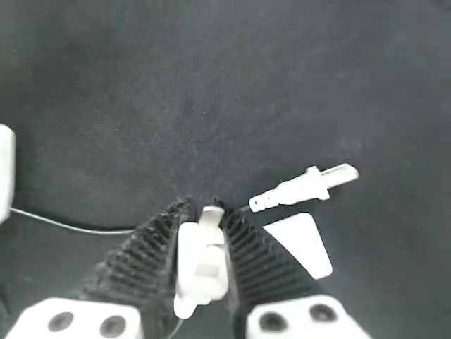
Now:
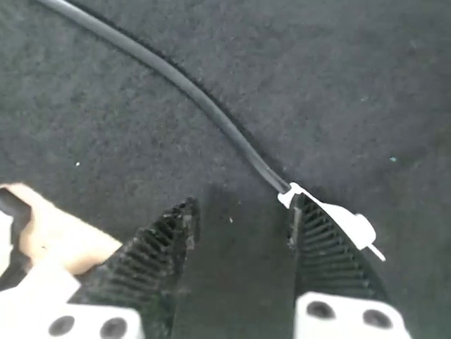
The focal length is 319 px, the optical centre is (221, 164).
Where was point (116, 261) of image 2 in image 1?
on the gripper
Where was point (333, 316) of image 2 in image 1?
on the gripper
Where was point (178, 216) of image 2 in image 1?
on the gripper
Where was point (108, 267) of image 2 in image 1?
on the gripper
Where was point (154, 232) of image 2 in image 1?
on the gripper
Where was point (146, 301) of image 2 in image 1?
on the gripper
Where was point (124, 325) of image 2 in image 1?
on the gripper
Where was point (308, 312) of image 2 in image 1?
on the gripper
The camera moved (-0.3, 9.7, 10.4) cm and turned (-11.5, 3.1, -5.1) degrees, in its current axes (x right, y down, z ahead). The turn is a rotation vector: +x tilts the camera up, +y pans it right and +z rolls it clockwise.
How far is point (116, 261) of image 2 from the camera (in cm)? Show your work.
Match in image 1: it moves with the camera, so can't triangulate
Depth by eye ≈ 9.4 cm
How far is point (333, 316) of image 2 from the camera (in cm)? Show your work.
Match in image 1: it moves with the camera, so can't triangulate
Depth by eye ≈ 7.4 cm
